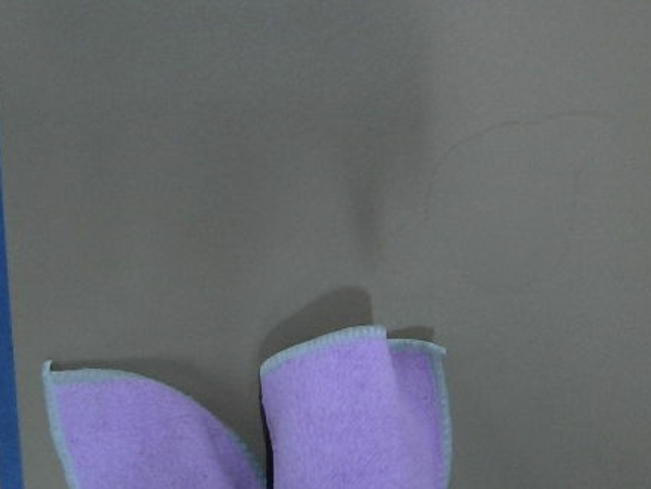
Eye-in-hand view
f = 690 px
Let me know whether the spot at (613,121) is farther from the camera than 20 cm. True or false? true
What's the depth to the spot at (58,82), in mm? The camera is 260 mm from the spot at (58,82).
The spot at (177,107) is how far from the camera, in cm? 26.6 cm, roughly.
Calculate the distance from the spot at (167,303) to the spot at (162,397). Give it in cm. It comes to 3.7 cm.
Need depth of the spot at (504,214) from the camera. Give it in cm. Depth: 28.3 cm.
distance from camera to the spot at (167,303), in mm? Estimated at 278 mm.
